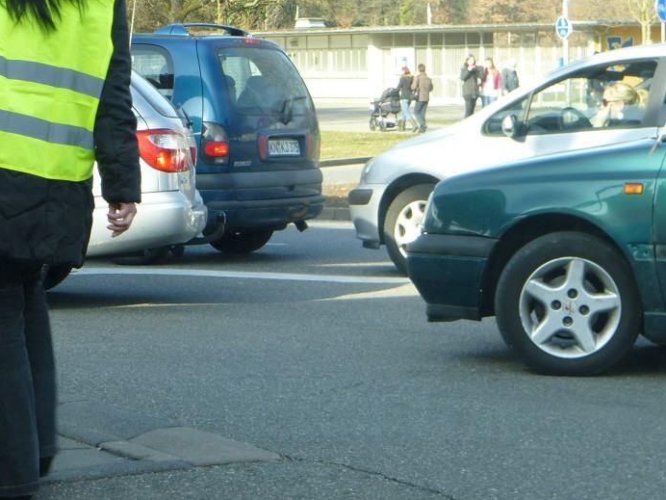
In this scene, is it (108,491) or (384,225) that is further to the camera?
(384,225)

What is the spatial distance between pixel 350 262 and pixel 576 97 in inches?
102

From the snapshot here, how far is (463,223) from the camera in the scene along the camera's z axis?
677 centimetres

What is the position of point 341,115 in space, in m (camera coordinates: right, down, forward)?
(0.29, -4.78, 48.97)

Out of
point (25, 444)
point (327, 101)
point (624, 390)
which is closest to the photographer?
point (25, 444)

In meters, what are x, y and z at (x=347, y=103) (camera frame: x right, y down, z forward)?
(0.69, -6.78, 63.93)

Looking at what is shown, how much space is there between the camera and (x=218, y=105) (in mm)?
11291

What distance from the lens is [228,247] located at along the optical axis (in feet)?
41.3

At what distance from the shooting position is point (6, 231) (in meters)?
3.89

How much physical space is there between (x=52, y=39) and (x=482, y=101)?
3998 cm

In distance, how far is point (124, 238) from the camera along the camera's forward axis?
8.93 meters

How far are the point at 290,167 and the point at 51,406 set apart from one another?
753 cm

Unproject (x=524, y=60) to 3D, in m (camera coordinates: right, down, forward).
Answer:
(8.25, -8.18, 59.25)

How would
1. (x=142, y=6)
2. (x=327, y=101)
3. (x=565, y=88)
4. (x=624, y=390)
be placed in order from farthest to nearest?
(x=327, y=101)
(x=142, y=6)
(x=565, y=88)
(x=624, y=390)

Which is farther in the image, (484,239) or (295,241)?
(295,241)

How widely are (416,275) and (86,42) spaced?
3216 mm

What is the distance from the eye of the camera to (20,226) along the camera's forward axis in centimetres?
391

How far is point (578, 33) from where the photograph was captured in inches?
2224

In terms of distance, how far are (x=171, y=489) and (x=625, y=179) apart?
2.90 meters

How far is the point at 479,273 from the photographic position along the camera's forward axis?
6.68m

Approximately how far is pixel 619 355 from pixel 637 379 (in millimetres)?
166

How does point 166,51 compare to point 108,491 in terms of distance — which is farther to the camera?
point 166,51

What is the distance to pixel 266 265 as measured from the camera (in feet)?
37.8
